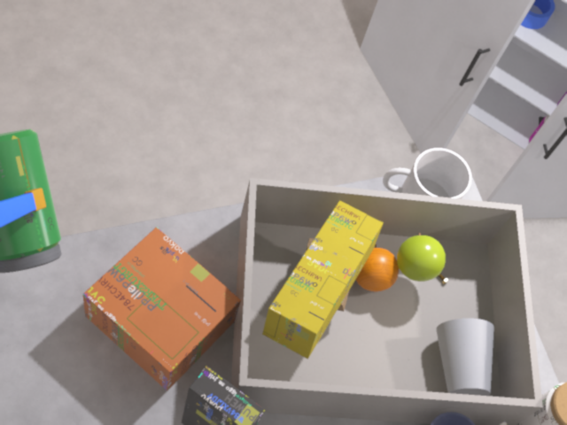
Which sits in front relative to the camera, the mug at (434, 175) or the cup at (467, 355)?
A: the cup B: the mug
A
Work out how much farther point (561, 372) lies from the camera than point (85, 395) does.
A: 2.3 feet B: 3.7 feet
B
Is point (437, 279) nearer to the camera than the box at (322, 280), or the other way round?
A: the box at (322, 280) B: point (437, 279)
A
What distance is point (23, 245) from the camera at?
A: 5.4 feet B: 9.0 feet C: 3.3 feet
C
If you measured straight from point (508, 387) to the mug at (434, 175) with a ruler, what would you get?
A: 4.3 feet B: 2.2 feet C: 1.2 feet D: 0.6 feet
C
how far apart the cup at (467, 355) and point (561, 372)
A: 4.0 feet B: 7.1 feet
A
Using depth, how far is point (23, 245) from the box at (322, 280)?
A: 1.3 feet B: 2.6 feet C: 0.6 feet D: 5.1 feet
A
